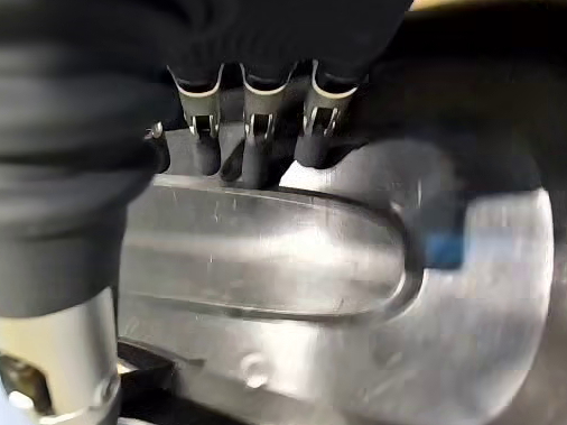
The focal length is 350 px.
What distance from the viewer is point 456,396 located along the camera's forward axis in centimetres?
13.2

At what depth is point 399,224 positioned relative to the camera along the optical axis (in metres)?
0.135

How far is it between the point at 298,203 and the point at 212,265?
0.053 m

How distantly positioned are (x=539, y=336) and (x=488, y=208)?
0.045m

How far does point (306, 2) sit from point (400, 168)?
0.273ft

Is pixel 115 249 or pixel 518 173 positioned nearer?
pixel 115 249

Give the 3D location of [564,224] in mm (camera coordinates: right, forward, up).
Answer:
(90, 125, -4)

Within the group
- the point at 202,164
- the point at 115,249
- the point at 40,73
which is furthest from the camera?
the point at 202,164

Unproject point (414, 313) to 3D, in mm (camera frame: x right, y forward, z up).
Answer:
(47, 134, -37)

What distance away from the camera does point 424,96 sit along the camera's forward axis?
132 mm

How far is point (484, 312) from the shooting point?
0.129 m

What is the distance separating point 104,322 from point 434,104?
0.124 m

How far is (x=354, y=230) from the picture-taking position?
140 millimetres

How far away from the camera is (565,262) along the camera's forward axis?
124 millimetres

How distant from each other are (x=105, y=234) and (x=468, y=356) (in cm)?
12.8

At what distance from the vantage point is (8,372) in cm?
6.3

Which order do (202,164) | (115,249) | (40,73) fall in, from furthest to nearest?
(202,164) → (115,249) → (40,73)

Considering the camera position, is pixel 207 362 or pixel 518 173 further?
pixel 207 362

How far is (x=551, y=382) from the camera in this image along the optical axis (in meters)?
0.123

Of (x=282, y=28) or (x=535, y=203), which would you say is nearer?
(x=282, y=28)

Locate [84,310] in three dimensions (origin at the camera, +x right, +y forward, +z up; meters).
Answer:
(-0.038, 0.063, -0.019)

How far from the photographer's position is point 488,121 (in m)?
0.126
